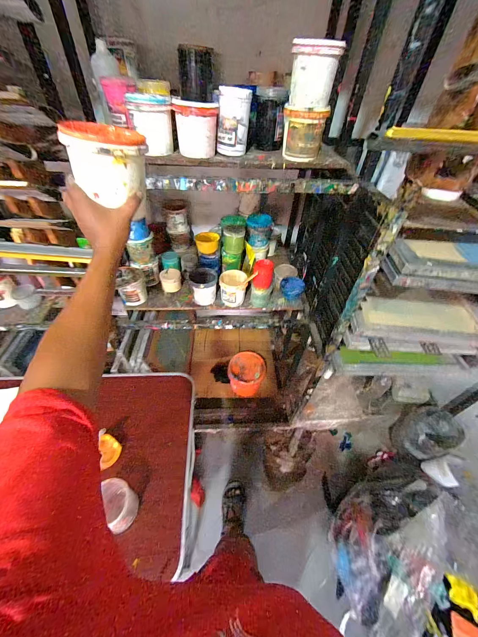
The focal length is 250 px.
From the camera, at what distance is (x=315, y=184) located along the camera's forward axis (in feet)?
2.29

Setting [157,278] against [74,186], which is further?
[157,278]

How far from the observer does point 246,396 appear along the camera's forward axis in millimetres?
1505

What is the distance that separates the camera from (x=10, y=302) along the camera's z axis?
105.0cm

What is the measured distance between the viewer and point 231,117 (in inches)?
27.61

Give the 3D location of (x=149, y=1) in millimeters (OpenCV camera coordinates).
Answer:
(-296, -1046, 818)

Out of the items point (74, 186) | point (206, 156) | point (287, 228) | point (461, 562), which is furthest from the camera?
point (287, 228)

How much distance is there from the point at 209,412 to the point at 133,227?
1034mm

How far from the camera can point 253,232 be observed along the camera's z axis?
1.22 metres

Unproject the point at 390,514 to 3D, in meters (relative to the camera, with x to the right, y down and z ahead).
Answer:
(0.616, 0.798, 1.010)

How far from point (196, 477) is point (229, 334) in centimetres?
90.1

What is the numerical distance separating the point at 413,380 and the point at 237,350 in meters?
1.11

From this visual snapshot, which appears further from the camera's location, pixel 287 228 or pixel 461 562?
pixel 287 228

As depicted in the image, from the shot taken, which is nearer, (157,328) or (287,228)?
(157,328)

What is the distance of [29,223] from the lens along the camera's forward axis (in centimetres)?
60.1

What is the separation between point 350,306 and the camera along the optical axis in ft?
2.49

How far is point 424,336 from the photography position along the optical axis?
0.82 meters

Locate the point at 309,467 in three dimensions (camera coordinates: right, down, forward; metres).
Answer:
(0.379, 0.801, 1.336)

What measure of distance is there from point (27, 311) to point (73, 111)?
799mm

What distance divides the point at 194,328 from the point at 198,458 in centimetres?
74.2

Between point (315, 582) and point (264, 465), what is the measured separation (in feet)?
1.59

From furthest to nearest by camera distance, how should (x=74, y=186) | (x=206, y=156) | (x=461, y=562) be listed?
1. (x=461, y=562)
2. (x=206, y=156)
3. (x=74, y=186)

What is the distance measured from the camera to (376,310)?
2.940 feet
